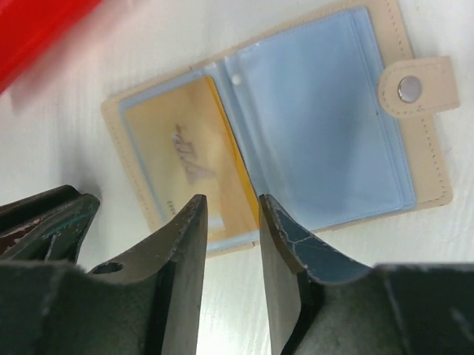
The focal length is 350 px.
Question: Determine the vector, in centimetres, from the camera's origin to the gold VIP card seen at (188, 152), with components along x right, y up, z forward.
Answer: (-2.6, 0.5, 19.4)

